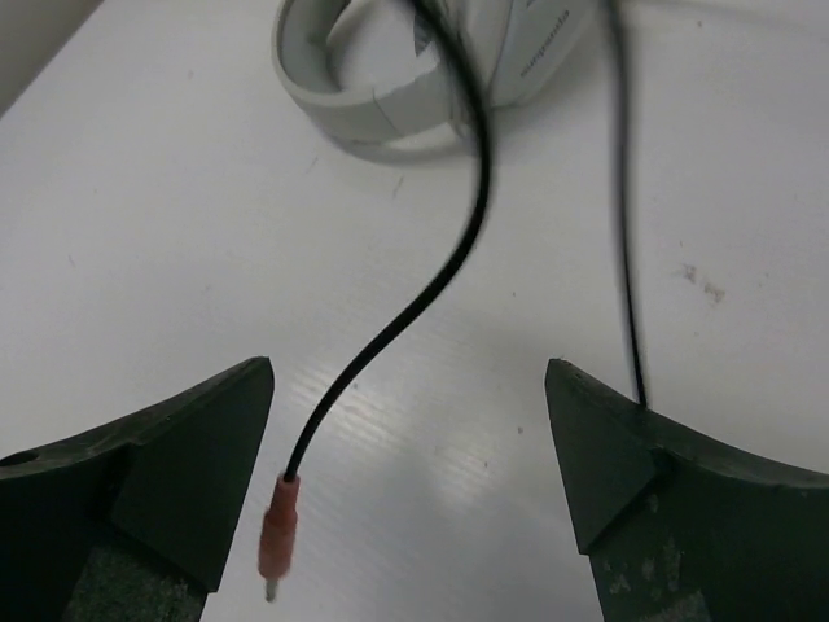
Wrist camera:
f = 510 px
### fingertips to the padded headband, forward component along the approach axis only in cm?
17.5 cm

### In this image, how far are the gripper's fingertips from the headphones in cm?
19.5 cm

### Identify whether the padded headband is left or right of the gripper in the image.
left

